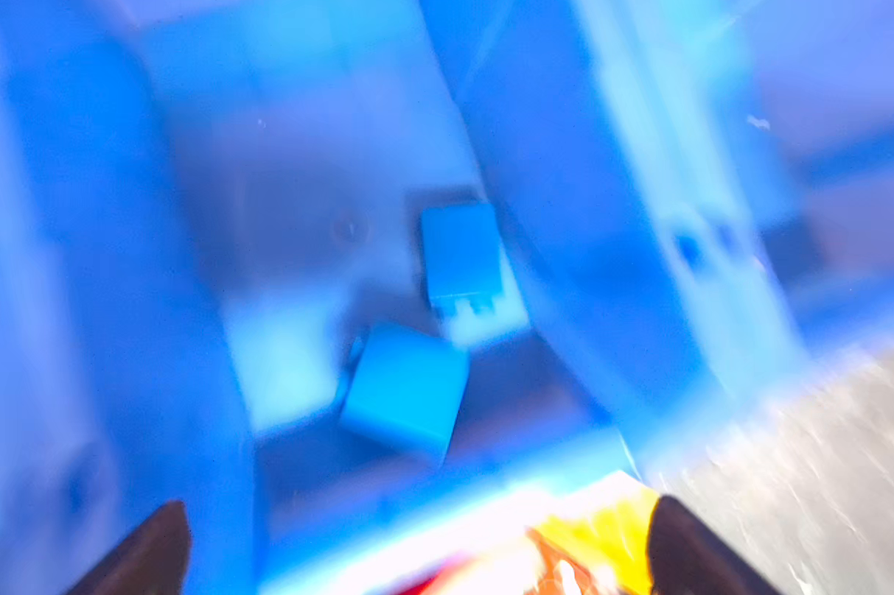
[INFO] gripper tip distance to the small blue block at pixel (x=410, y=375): 0.091m
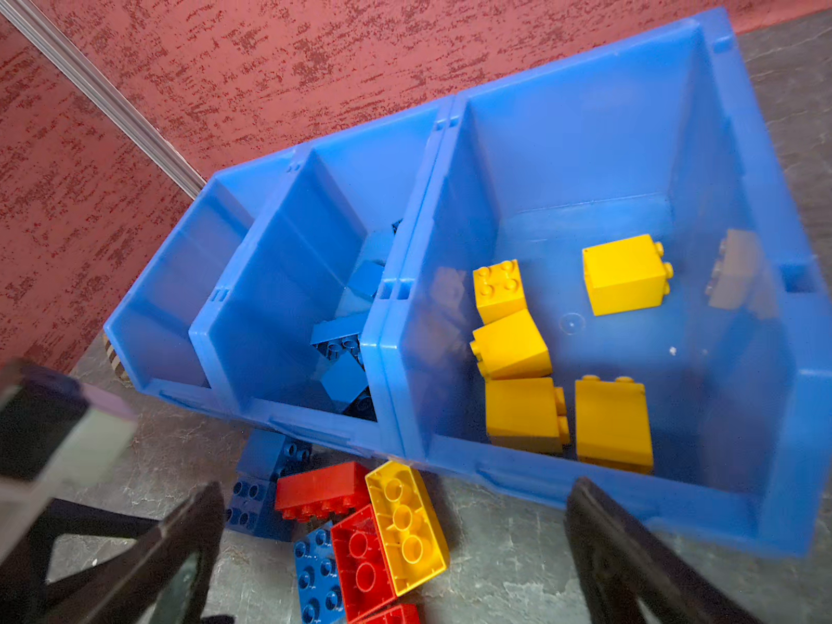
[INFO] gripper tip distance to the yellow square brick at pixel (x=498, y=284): 0.179m
